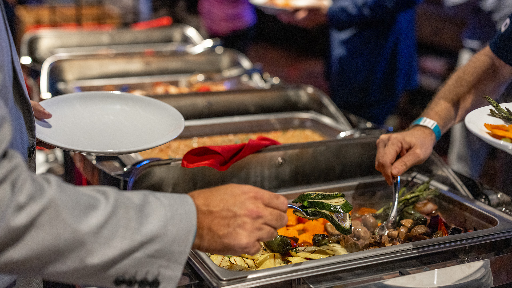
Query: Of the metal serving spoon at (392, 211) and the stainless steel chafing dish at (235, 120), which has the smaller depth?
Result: the metal serving spoon
